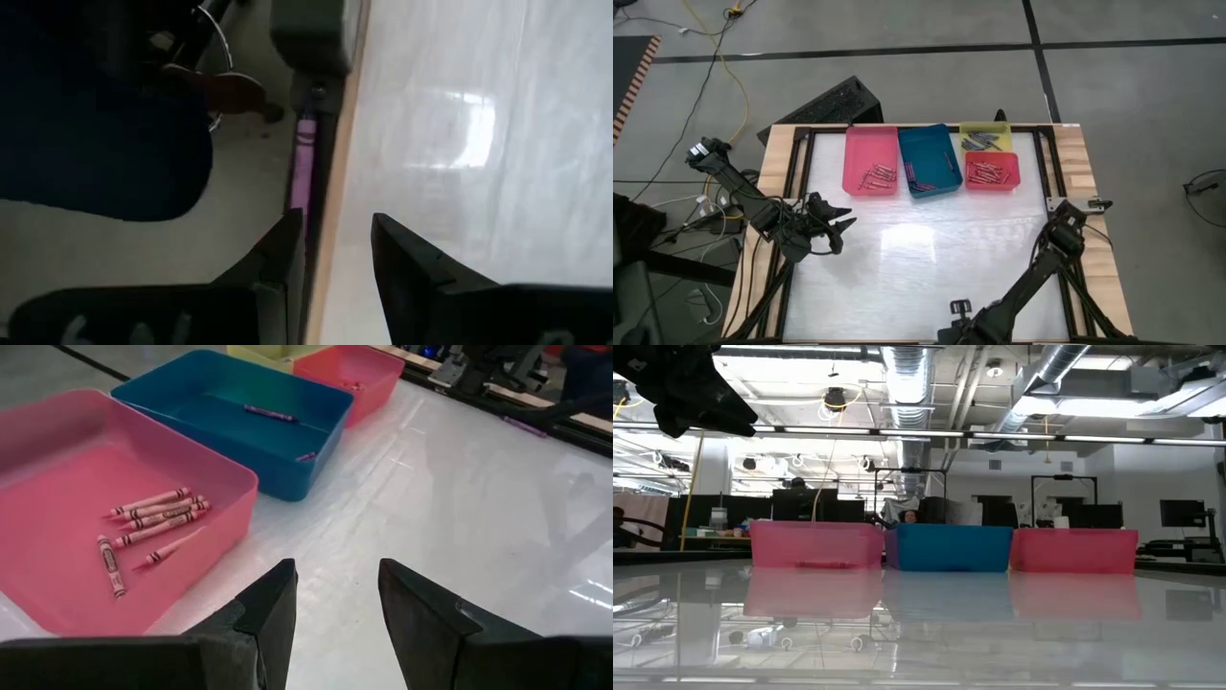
Report fingertip-to-pink tray near (58, 527) range. Give it in centimetres. about 31.1 centimeters
